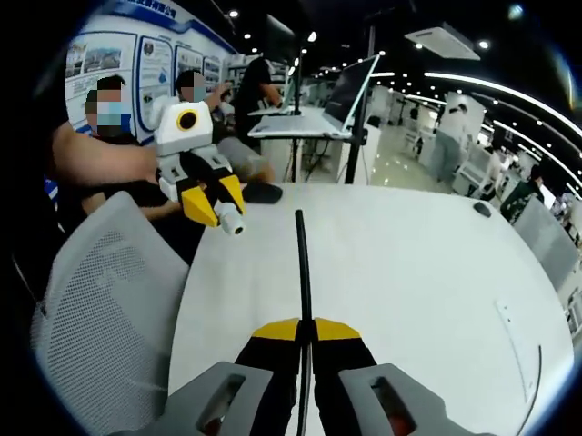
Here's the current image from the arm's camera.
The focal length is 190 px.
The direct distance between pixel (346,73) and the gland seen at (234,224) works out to 27.6 in.
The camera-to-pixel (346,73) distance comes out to 20.5 in.
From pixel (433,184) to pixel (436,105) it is 124.0 in.
